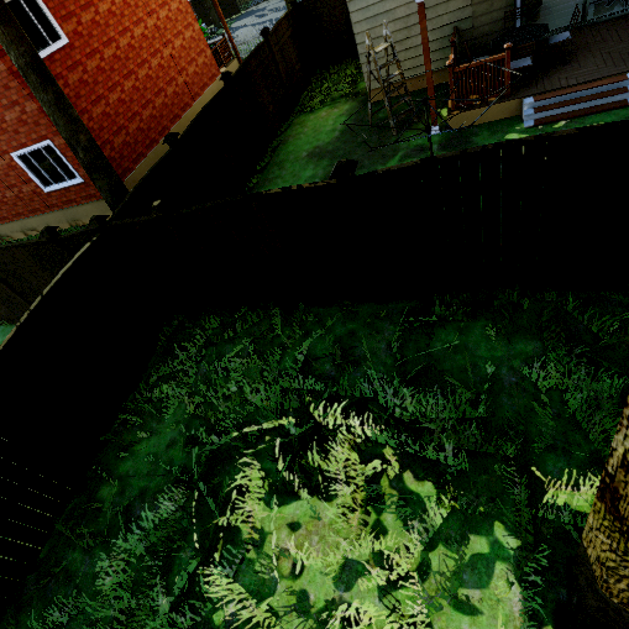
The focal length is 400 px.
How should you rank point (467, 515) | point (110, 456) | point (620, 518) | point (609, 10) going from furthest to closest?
point (609, 10) → point (110, 456) → point (467, 515) → point (620, 518)

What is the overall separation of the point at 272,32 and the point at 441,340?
500 inches

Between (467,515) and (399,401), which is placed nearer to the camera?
(467,515)

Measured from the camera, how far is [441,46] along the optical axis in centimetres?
1135

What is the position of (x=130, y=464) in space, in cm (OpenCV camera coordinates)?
(-306, 251, 636)

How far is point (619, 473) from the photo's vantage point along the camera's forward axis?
2059mm

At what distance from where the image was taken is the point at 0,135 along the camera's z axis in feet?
40.6

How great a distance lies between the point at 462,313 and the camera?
603 centimetres

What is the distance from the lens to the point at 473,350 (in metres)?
5.72

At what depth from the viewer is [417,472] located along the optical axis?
4828 millimetres

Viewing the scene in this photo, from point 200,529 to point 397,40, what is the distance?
12799mm

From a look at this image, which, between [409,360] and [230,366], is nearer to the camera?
[409,360]

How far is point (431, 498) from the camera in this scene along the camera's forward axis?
4.56 meters

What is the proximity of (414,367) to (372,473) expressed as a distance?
1.69 metres

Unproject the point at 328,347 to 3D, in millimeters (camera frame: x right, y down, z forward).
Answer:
(226, 589, 6632)

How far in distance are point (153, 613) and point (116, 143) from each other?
45.5 ft

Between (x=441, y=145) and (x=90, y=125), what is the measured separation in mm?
10758

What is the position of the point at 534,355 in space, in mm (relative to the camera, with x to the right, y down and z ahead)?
(2963, 574, 5379)

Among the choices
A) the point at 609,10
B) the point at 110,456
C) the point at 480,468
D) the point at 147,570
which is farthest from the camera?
the point at 609,10

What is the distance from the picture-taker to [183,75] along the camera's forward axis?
17.0m

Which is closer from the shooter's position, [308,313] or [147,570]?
[147,570]

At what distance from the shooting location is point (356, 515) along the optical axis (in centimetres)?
469

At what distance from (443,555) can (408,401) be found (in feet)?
6.03
